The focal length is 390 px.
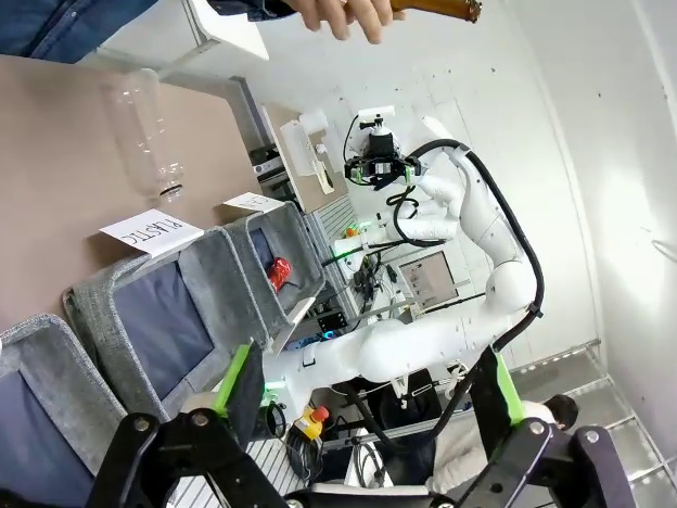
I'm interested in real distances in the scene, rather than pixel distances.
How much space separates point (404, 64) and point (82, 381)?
10.232ft

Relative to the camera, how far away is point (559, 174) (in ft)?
9.573

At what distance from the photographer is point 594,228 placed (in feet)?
9.358

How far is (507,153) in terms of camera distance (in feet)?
9.702

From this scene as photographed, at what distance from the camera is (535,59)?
266.1cm

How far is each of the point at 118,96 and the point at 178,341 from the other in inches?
17.97

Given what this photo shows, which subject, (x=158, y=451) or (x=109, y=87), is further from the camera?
(x=109, y=87)

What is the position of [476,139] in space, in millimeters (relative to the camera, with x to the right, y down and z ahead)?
(1116, -942, 2963)

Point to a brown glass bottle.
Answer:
(433, 7)

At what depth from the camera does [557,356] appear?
346.0cm

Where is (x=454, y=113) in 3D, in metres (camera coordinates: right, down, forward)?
(0.917, -1.136, 2.919)

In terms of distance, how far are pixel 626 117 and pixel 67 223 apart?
2708mm

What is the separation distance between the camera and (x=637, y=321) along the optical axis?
2.435 metres

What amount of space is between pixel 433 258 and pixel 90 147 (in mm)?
2397

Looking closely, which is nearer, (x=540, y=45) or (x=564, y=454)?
(x=564, y=454)

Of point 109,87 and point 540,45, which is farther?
point 540,45

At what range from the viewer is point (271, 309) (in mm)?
733

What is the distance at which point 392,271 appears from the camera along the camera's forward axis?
9.041ft
